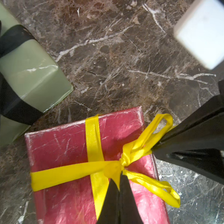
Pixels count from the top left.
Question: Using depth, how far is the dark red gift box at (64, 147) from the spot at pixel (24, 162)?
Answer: 117mm.

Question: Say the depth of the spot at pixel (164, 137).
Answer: 129mm.

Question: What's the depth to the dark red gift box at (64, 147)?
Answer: 135mm.

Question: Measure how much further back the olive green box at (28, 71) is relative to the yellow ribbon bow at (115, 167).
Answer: 22mm.

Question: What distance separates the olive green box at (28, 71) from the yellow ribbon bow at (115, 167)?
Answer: 139mm.

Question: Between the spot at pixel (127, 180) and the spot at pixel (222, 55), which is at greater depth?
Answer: The spot at pixel (127, 180).

